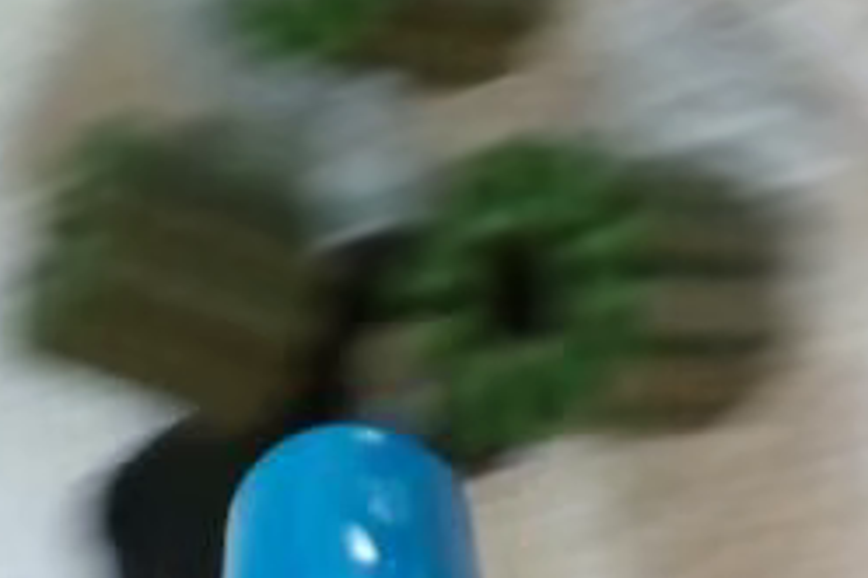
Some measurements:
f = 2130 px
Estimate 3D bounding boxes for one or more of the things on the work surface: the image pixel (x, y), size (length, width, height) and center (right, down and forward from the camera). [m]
small green potted plant: [547, 289], [0.071, 0.039, 0.039], [0.014, 0.004, 0.307] m

